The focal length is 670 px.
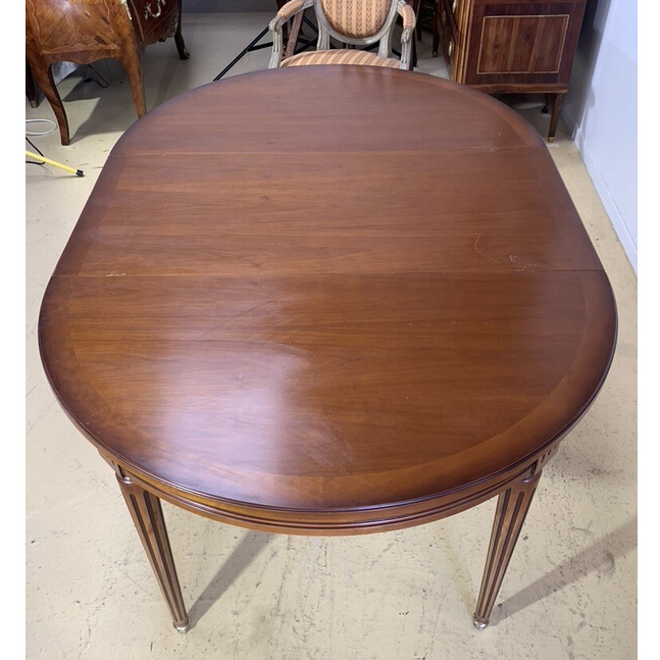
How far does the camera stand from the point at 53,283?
3.75 ft

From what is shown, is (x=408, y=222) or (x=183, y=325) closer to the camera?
(x=183, y=325)

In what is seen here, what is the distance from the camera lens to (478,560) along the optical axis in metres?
1.46

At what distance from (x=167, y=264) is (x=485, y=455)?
0.63 metres

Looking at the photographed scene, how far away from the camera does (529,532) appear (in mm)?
1516

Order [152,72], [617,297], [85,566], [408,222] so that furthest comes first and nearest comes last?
[152,72] > [617,297] > [85,566] > [408,222]

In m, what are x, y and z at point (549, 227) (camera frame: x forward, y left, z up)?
(1.22, -0.40, 0.19)

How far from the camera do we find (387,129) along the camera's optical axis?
4.93 feet

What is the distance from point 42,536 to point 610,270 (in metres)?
1.77

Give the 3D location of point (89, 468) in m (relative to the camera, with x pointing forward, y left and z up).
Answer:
(1.67, 0.60, -0.34)

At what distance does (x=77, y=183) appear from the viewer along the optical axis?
2.56 m

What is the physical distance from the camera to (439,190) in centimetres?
132

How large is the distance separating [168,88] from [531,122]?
1.65 m

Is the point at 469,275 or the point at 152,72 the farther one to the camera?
the point at 152,72

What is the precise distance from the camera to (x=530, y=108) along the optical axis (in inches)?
113

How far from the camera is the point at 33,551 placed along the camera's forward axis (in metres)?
1.51

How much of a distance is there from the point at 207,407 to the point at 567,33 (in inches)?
82.4

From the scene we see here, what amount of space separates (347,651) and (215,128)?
115cm

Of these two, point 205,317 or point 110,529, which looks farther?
point 110,529

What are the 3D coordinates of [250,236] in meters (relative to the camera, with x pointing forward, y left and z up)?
(1.22, 0.15, 0.17)

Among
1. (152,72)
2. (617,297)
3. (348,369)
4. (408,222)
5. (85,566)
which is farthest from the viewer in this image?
(152,72)

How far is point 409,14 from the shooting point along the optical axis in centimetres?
214

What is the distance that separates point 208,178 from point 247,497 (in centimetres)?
75
